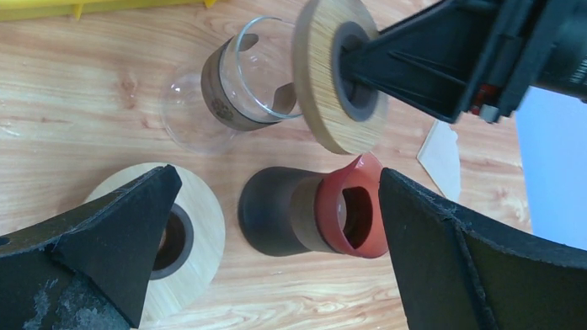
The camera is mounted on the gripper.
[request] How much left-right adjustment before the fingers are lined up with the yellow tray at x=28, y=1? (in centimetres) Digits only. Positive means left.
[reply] 15.9
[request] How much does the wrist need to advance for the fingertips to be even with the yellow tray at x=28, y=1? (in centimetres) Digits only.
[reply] 12.9
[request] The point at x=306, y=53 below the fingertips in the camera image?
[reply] no
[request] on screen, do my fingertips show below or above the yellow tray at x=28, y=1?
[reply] below
